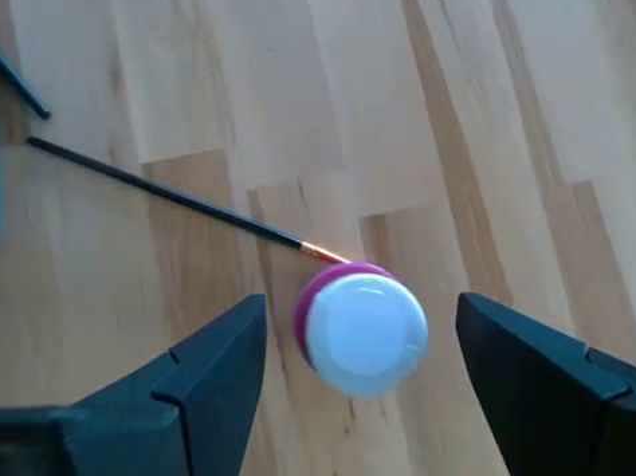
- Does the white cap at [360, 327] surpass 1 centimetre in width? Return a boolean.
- True
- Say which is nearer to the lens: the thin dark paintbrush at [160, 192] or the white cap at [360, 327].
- The white cap.
